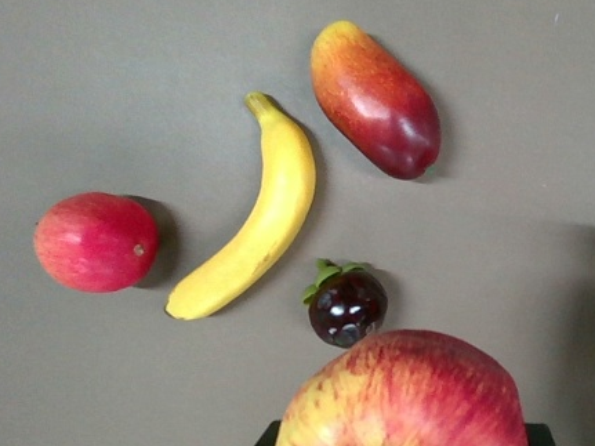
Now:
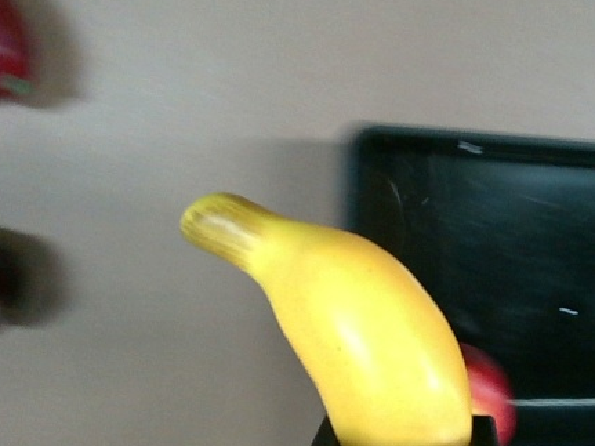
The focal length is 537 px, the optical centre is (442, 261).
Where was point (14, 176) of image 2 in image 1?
[389, 228]
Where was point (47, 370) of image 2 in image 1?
hidden
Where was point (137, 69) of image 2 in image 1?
[495, 161]
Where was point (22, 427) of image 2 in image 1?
hidden
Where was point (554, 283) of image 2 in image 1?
out of view
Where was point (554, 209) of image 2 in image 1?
out of view
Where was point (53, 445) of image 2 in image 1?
hidden
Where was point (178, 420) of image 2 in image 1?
hidden
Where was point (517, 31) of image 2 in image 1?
out of view
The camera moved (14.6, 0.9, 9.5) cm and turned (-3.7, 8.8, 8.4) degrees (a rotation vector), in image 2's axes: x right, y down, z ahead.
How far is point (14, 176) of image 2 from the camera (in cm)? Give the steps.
In image 1: (389, 228)
Lens distortion: small
With the camera's turn undone = (389, 228) rotated by (3.7, -8.8, -8.4) degrees = (296, 206)
Disparity in x = 296 − 14 = 282 px
Pixels from centre = 296 − 442 = -146 px
Depth = (focal length × move right − pixels from centre × move ahead) / disparity = (537 × 14.6 − (-146) × 9.5) / 282 = (7840.2 − (-1387)) / 282 = 9227.2 / 282 = 32.7 cm
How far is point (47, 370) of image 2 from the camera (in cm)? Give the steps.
In image 1: hidden, so can't triangulate
Depth ≈ 35.0 cm
